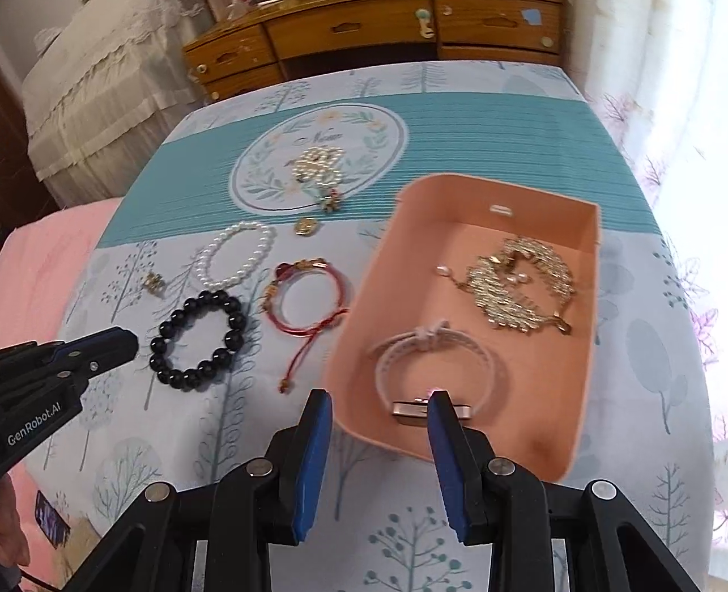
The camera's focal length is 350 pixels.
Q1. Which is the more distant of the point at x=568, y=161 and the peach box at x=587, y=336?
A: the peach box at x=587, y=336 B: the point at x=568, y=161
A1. B

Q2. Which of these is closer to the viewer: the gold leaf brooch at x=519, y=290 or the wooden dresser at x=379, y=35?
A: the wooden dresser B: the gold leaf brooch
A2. B

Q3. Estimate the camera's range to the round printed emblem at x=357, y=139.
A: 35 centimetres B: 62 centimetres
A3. A

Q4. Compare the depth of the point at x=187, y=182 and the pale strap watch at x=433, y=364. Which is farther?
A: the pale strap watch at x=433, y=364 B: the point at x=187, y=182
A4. B

